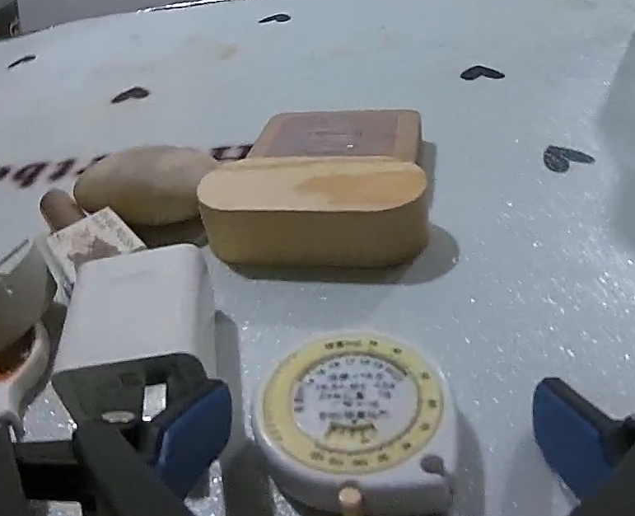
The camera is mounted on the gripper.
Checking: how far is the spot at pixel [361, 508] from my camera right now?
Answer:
about 13.0cm
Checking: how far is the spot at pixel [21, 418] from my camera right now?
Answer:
about 17.8cm
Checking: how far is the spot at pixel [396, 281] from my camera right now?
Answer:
about 21.1cm
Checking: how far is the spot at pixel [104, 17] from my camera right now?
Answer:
about 61.0cm
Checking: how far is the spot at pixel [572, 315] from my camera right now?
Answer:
about 18.5cm
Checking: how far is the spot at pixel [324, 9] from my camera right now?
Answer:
about 51.4cm
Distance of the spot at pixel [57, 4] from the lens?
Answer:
about 115.8cm
